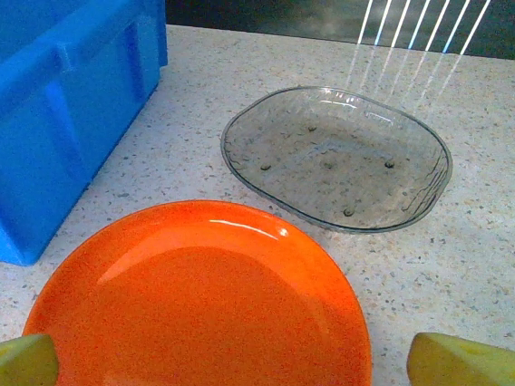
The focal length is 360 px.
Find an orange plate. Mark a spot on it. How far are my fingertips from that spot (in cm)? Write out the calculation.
Where the fingertips would meet: pixel (231, 352), depth ≈ 9.3 cm
Orange plate: pixel (198, 326), depth ≈ 17.2 cm
Forward = object depth − fingertip depth = 17.2 − 9.3 = 7.9 cm
Right of the fingertips ≈ -1.5 cm
Down from the fingertips ≈ 1.6 cm
Distance = √(forward² + right² + down²) = √(7.9² + (-1.5)² + 1.6²) = 8.2 cm
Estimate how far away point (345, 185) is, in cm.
24.5
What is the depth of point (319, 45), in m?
0.392
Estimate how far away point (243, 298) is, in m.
0.181
